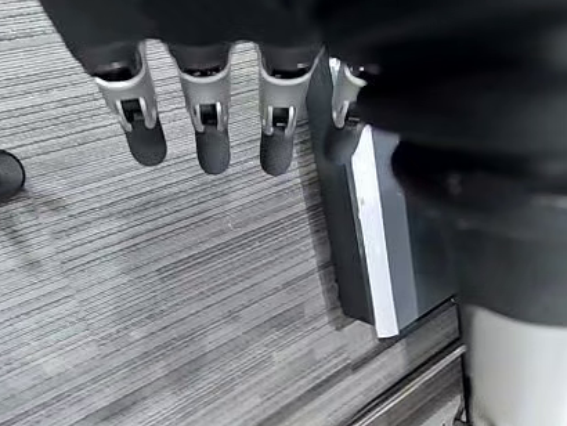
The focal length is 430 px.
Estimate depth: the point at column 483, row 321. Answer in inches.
It's about 2.5 in away.
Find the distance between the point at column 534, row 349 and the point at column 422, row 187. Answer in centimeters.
~2.7 cm
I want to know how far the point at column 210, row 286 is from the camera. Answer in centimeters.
Maybe 71.8 cm.
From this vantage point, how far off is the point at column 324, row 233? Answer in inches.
33.1 in, roughly.
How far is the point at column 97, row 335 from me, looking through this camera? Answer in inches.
Its depth is about 24.5 in.
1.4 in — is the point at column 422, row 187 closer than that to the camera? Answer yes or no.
No
